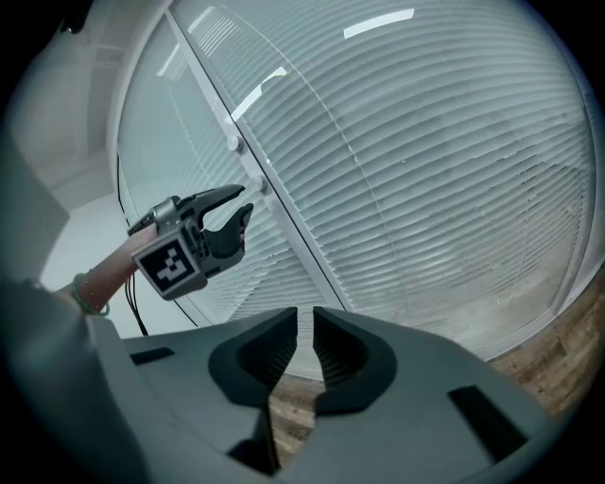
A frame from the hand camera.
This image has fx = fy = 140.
nearest pick (pixel column 223, row 249, pixel column 313, row 137):
pixel column 223, row 249
pixel column 396, row 274 distance from lens (meters):
0.278
depth to pixel column 189, row 152 (meters):
0.326
pixel column 309, row 118 depth (meters):
0.207
pixel column 429, row 212 distance to camera (meters):
0.203
line length pixel column 396, row 274 to pixel column 313, row 137 (meters):
0.324
